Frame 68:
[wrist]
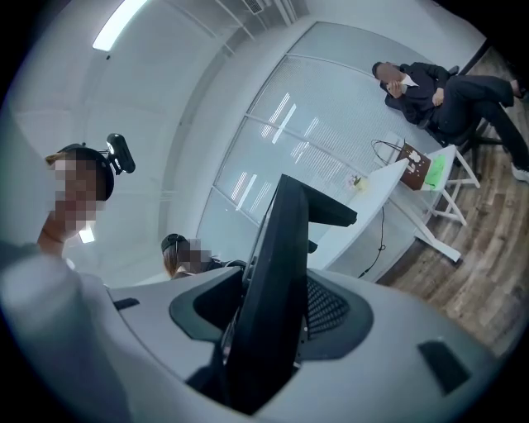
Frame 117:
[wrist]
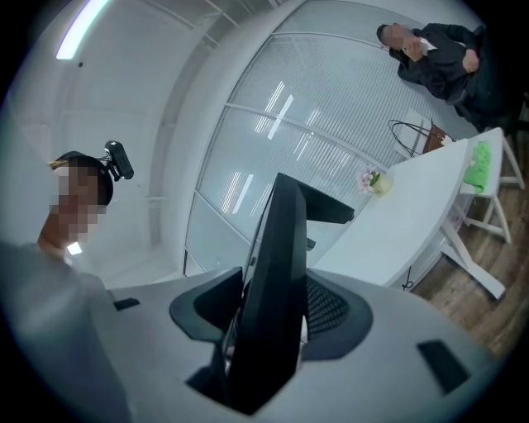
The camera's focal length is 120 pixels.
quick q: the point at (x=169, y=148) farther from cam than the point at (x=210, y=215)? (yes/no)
yes
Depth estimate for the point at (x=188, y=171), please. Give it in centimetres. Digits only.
149
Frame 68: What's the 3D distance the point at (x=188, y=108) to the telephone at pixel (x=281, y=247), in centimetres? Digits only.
261
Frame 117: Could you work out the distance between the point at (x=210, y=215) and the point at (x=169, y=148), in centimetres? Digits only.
154
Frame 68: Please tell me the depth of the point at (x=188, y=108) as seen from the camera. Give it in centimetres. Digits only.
156
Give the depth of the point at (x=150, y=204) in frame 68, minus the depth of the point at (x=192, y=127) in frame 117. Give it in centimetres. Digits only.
54
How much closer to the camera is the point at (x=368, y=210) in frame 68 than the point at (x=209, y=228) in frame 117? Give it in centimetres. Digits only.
88
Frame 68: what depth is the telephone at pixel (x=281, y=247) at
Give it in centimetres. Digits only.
9
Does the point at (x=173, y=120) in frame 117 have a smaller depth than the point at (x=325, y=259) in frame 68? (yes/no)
no
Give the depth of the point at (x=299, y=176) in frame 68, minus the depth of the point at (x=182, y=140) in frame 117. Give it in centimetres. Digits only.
-29
